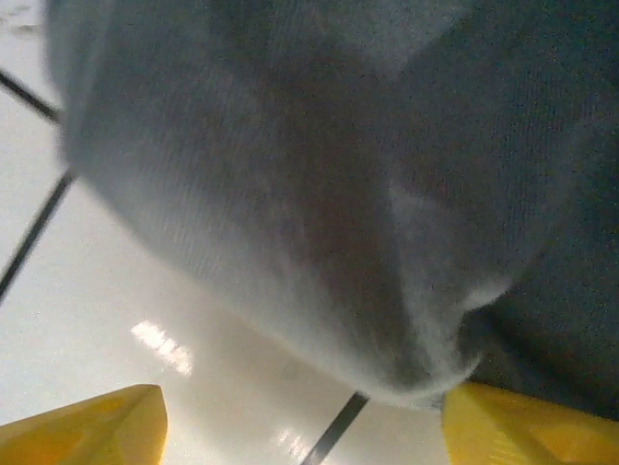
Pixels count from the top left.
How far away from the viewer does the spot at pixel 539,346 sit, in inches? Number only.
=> 4
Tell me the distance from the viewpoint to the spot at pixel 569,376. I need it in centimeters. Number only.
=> 10
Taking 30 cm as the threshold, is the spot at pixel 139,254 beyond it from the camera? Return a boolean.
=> False
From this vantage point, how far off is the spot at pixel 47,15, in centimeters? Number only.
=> 12
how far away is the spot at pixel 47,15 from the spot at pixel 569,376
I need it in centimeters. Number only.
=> 16
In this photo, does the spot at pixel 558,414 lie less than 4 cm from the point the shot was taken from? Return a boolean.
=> False
